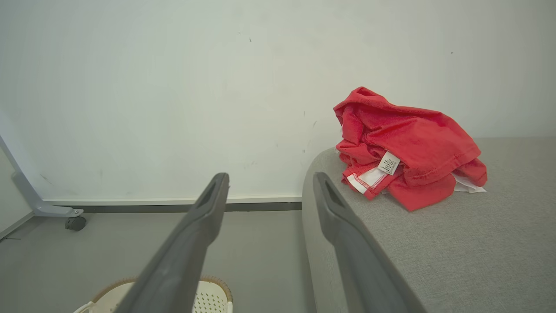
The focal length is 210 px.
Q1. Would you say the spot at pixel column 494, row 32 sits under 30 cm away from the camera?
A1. no

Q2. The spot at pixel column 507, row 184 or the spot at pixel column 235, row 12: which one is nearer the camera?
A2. the spot at pixel column 507, row 184

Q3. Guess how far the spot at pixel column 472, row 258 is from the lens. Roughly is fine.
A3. about 23 cm

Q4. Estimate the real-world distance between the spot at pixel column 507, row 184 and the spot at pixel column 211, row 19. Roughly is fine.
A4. about 71 cm

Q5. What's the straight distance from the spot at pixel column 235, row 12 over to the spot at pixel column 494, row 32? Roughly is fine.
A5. about 66 cm

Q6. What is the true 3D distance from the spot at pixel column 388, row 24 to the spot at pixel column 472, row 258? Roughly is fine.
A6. about 55 cm

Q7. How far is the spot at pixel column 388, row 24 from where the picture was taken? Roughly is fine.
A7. about 52 cm

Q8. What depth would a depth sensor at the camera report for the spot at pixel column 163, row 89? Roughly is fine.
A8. about 62 cm

